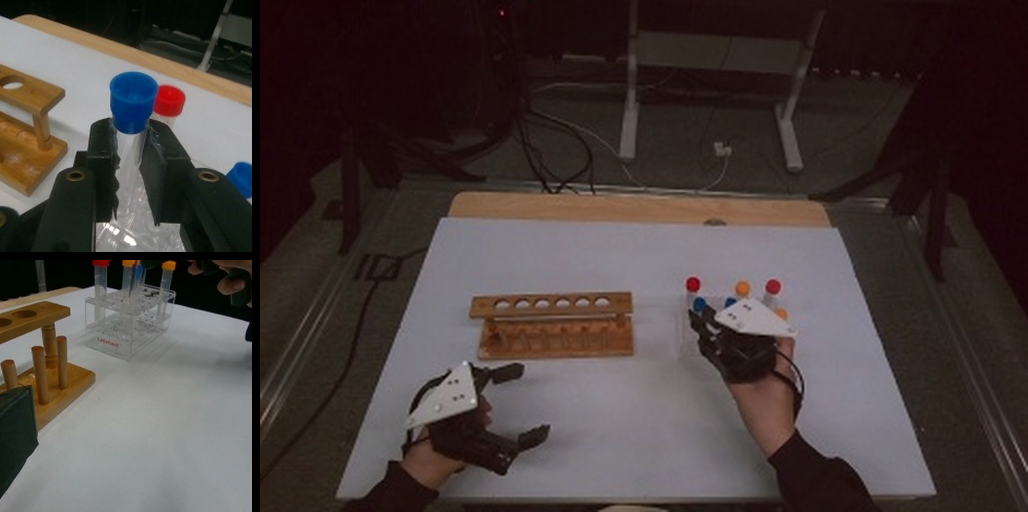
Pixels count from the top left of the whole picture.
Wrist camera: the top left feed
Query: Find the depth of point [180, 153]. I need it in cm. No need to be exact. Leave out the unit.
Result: 8
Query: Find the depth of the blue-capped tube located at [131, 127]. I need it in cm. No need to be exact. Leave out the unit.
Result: 7
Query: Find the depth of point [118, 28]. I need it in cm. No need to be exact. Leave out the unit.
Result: 155
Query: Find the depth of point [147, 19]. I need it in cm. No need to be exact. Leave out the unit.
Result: 169
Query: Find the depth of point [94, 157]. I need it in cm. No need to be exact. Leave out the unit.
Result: 7
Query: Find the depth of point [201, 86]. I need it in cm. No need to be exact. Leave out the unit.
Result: 44
